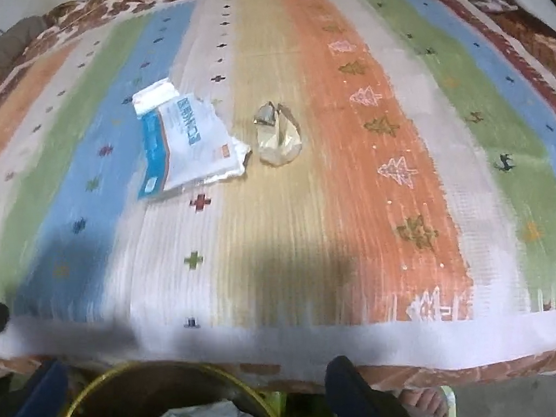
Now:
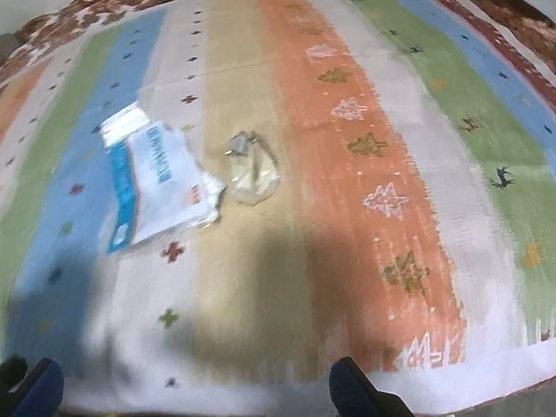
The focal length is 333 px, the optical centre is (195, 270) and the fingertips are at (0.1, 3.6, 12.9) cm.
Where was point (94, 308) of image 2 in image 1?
[117, 254]
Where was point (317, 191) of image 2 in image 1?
[335, 158]
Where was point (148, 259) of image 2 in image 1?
[176, 208]
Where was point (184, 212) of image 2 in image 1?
[214, 165]
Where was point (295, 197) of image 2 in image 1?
[316, 161]
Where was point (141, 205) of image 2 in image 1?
[170, 161]
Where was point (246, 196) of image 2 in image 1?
[271, 157]
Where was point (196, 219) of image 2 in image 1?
[226, 170]
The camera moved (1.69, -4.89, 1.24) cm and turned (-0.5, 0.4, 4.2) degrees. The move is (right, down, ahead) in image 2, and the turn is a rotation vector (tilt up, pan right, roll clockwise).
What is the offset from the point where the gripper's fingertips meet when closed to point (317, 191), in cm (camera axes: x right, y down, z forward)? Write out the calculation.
Match in image 1: (335, 158)
Lens distortion: too large to triangulate
Depth: about 27.5 cm
Right of the camera: about 10.8 cm
Down from the camera: about -7.0 cm
Offset = (right, down, depth) - fingertips = (10.8, -7.0, 27.5) - (0.1, 3.6, 12.9) = (10.7, -10.6, 14.6) cm
Is that point where the fingertips would close? no
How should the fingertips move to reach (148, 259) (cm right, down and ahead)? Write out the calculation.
Match in image 1: (176, 208)
Lens distortion: small
With the camera's turn undone = (176, 208) rotated by (0.5, -0.4, -4.2) degrees = (169, 207)
Parallax in y = 207 - 259 = -52 px
Pixels from centre = 207 - 270 = -63 px
Depth = (focal length * move down - pixels from centre * move ahead) / parallax = (333 * (-4.89) - (-63) * 1.24) / (-52) = (-1628.37 - (-78.12)) / (-52) = -1550.25 / (-52) = 29.8 cm
Right of the camera = (x - centre x) * depth / focal length = (148 - 195) * 29.8 / 333 = -4.2 cm
Down from the camera = (y - centre y) * depth / focal length = (259 - 270) * 29.8 / 333 = -1.0 cm
Offset = (right, down, depth) - fingertips = (-4.2, -1.0, 29.8) - (0.1, 3.6, 12.9) = (-4.3, -4.6, 16.9) cm
Is that point where the fingertips would close? no
